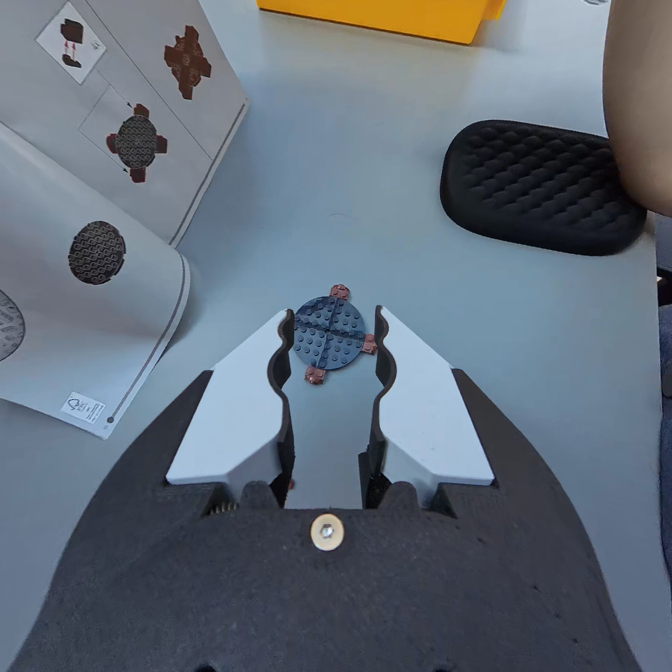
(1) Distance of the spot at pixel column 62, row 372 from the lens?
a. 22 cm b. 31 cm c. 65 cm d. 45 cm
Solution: a. 22 cm
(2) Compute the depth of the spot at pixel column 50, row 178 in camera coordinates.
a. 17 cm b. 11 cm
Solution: a. 17 cm
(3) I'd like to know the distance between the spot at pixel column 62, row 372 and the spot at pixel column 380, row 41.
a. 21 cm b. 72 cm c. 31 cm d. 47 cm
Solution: d. 47 cm
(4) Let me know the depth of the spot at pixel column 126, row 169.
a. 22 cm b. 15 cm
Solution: a. 22 cm
